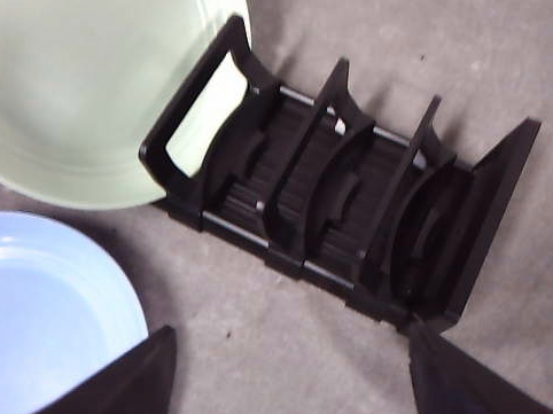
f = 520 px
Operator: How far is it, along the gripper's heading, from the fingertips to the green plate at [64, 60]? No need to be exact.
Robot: Approx. 19 centimeters.
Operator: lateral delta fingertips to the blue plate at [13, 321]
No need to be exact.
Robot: 17 centimeters left.
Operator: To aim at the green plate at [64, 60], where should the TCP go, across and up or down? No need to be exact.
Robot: 12 centimeters left, 5 centimeters up.
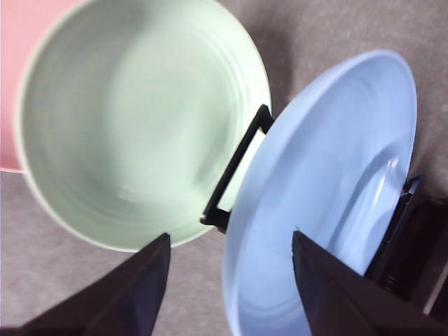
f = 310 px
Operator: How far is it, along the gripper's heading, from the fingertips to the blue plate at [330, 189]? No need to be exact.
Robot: Approx. 9 centimeters.
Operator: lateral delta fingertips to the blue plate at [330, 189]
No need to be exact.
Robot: 7 centimeters right.
